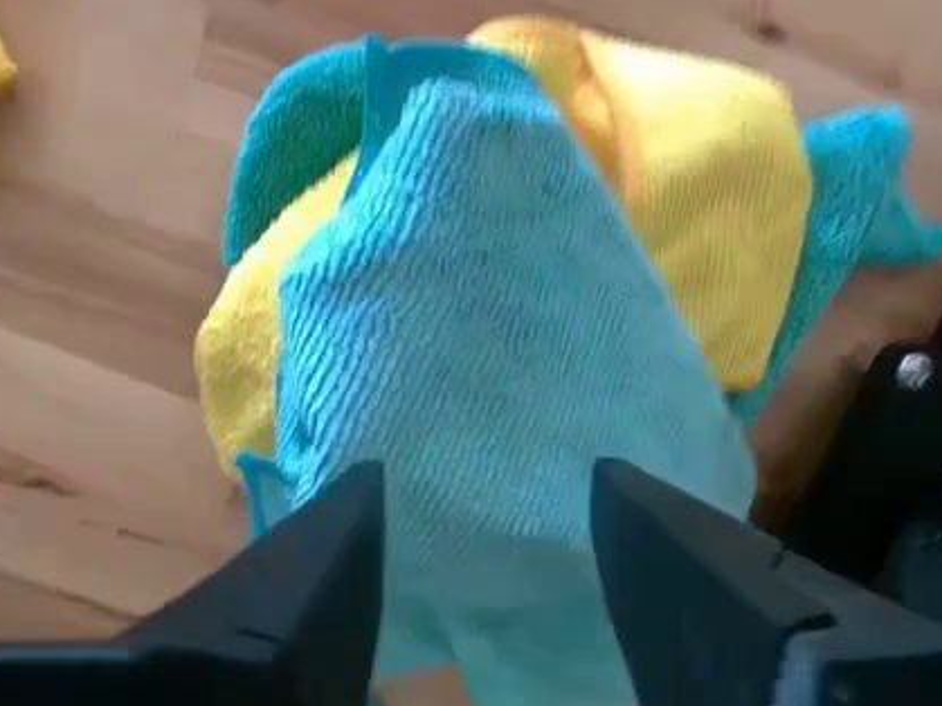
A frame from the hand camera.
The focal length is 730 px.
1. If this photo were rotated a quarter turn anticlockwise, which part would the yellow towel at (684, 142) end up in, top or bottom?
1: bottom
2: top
2
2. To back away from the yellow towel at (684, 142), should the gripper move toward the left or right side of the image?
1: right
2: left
2
